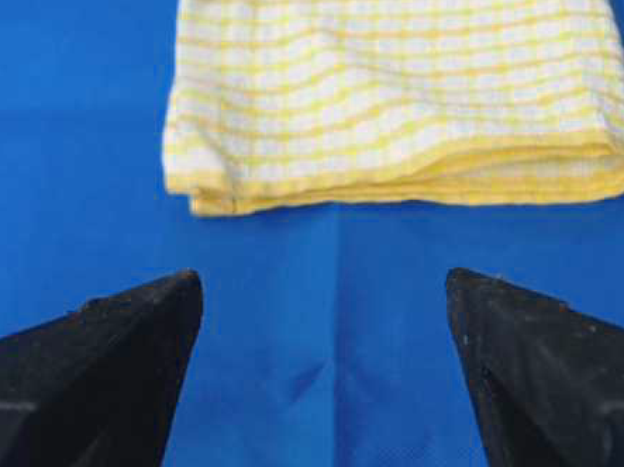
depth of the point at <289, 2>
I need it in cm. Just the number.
40.6
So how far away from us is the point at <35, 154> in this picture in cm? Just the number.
38.7
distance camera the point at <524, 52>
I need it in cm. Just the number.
36.3
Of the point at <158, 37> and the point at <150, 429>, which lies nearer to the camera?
point at <150, 429>
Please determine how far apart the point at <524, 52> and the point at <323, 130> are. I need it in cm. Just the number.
8.6
